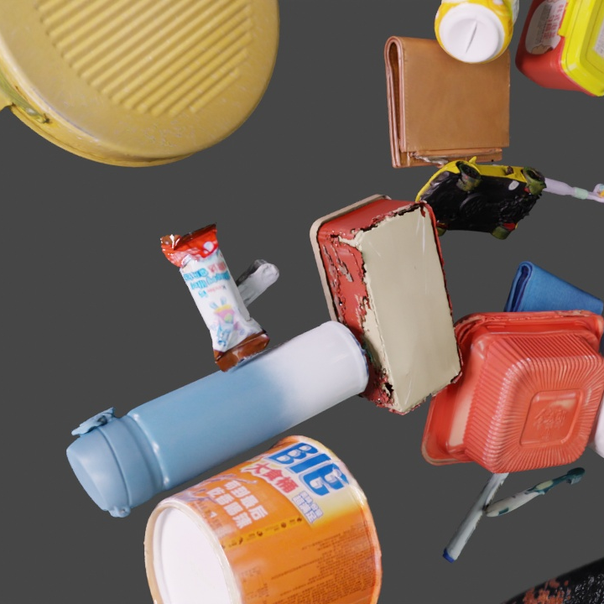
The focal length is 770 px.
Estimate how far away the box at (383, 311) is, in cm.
63.9
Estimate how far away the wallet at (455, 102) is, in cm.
66.7
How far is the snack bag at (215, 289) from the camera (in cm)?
55.2
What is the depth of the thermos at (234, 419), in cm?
56.5
